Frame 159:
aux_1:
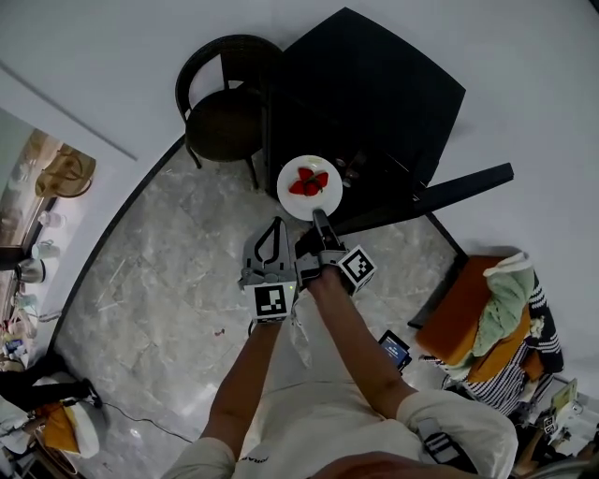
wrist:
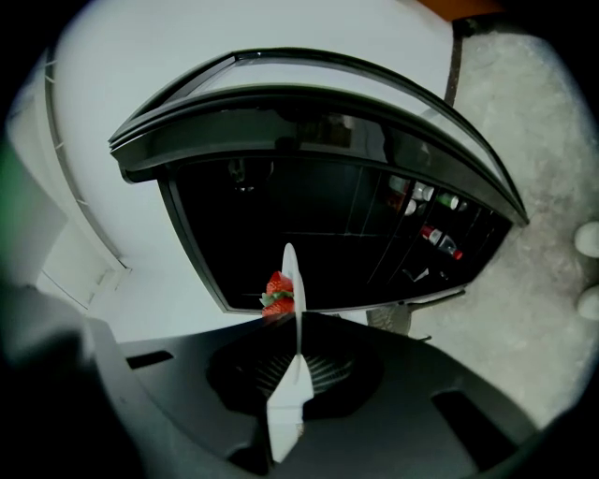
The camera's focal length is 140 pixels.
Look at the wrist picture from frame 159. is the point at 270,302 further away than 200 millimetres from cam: No.
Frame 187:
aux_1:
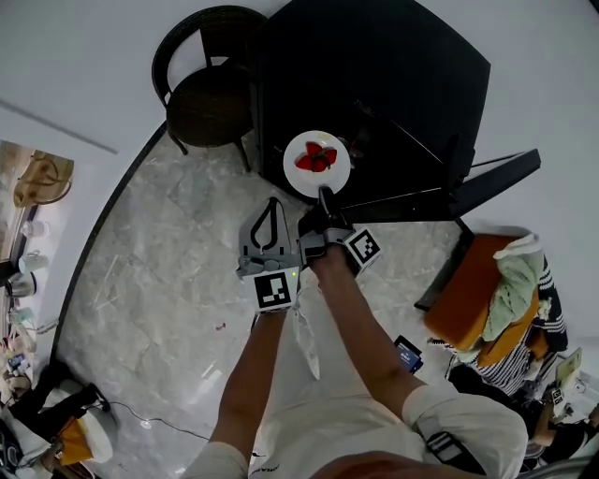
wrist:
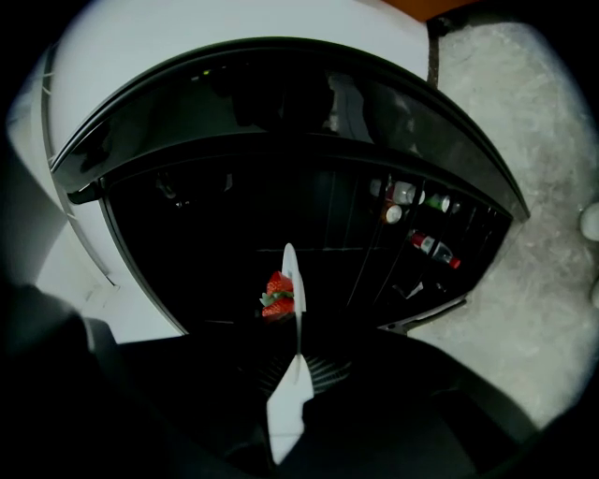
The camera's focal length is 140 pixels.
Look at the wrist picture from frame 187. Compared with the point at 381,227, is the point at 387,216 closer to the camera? Yes.
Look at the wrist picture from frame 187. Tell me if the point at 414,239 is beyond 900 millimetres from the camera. No.
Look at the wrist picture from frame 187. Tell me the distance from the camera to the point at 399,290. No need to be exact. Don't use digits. Three hundred fifty-two millimetres.
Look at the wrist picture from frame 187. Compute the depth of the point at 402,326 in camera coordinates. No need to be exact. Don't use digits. Three hundred ninety millimetres.
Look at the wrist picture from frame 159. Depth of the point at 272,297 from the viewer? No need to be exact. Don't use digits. One hundred thirty-nine millimetres.
